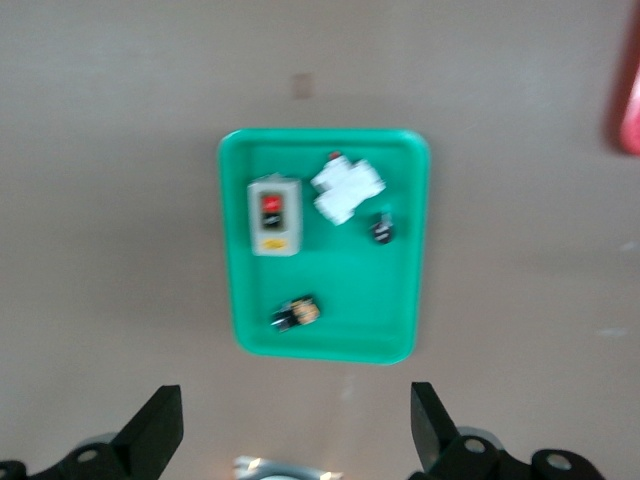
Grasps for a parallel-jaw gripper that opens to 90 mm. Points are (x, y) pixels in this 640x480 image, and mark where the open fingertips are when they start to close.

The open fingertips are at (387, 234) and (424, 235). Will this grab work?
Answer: No

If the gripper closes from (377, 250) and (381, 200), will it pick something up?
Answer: Yes

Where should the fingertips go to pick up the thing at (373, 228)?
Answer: [[363, 227], [400, 225]]

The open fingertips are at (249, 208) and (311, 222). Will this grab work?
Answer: Yes

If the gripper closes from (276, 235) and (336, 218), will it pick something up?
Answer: No

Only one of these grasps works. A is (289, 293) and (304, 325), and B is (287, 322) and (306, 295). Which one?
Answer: A

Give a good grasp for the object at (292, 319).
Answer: [[285, 289], [307, 328]]

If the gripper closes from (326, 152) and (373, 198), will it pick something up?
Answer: Yes

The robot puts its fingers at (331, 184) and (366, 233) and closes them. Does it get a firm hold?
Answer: No

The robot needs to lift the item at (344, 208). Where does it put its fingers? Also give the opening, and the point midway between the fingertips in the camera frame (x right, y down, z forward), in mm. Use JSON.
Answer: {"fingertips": [[322, 163], [365, 201]], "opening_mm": 75, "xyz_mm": [27, -80, 505]}

